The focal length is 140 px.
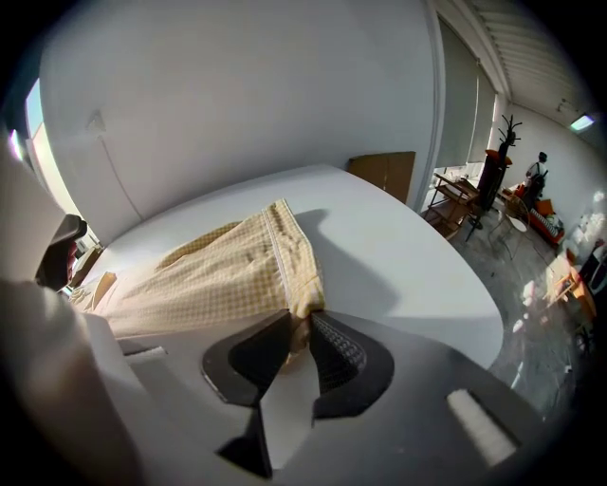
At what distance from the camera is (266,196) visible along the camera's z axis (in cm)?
32.9

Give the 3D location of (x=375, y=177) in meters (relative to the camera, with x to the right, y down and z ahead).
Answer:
(0.435, -0.371, 0.761)

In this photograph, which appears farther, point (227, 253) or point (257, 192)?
point (257, 192)

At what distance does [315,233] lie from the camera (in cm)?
20.3

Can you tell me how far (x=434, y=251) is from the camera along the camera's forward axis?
143 mm

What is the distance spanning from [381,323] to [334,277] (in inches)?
2.50

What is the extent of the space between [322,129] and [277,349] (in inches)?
29.02

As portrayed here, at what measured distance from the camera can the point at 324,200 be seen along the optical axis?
0.887ft

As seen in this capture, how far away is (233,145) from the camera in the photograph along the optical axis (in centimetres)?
47.0

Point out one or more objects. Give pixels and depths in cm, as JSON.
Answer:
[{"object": "beige pants", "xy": [224, 271], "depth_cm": 15.7}]

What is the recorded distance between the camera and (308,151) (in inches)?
23.05

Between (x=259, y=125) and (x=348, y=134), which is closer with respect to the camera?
(x=259, y=125)

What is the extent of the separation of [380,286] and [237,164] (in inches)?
24.76

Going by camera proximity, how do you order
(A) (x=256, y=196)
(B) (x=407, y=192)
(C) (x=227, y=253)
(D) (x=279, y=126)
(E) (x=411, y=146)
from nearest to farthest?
(C) (x=227, y=253), (A) (x=256, y=196), (D) (x=279, y=126), (E) (x=411, y=146), (B) (x=407, y=192)

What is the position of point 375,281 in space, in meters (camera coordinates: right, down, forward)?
(0.074, 0.042, 0.134)

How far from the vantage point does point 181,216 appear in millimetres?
356

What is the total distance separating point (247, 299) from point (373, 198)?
26.4 cm

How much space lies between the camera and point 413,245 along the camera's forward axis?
0.16 meters
